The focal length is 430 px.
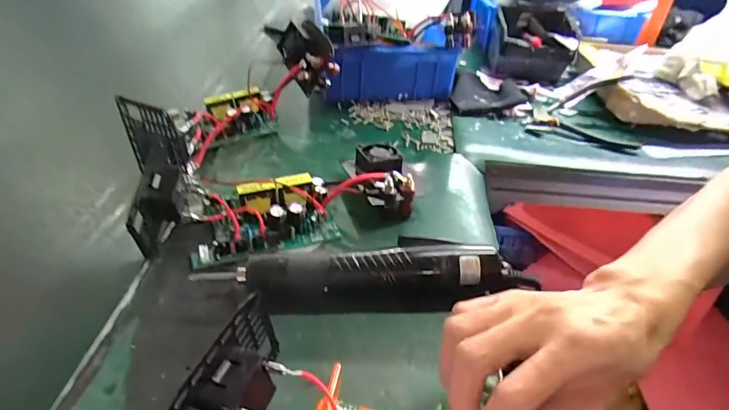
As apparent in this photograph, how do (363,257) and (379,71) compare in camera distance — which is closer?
(363,257)

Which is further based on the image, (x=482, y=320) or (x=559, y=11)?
(x=559, y=11)

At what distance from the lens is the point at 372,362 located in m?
0.301

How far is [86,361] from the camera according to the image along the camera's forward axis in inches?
11.51

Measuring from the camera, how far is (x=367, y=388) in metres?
0.287

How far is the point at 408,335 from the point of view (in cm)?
32.4

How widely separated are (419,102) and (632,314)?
0.425 m

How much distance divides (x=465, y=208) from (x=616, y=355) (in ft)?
0.738

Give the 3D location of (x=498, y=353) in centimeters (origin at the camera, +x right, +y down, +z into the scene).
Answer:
(6.8, 7.5, 22.1)

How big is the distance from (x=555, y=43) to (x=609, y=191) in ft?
0.827

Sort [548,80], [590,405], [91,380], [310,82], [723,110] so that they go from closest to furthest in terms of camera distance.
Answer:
[590,405] < [91,380] < [310,82] < [723,110] < [548,80]

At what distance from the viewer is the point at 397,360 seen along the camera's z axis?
307mm

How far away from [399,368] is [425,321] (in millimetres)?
46

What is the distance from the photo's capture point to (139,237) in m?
0.336

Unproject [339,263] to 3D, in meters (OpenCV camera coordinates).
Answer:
(-0.019, 0.044, 0.327)

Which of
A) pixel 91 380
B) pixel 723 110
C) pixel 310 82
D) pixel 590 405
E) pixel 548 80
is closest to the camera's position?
pixel 590 405

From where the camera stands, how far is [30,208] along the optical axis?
100.6 centimetres

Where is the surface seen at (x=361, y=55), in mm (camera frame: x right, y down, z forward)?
(-3, -191, 554)

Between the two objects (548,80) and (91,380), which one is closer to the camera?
(91,380)

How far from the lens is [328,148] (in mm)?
515

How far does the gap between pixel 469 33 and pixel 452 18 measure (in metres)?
0.028

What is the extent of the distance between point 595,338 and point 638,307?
64 millimetres

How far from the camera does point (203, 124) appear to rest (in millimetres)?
529
